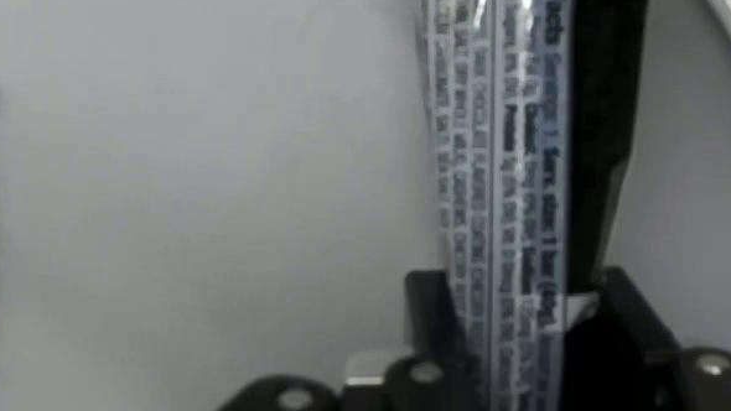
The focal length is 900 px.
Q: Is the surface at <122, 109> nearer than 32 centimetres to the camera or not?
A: yes
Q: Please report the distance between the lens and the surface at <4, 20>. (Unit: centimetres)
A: 21 centimetres.
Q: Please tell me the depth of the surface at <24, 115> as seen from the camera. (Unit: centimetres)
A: The camera is 22 centimetres from the surface at <24, 115>.
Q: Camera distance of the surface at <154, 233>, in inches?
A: It's roughly 9 inches from the lens.
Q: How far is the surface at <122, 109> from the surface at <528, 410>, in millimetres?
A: The distance is about 121 millimetres.
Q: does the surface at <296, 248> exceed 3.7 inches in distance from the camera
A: yes
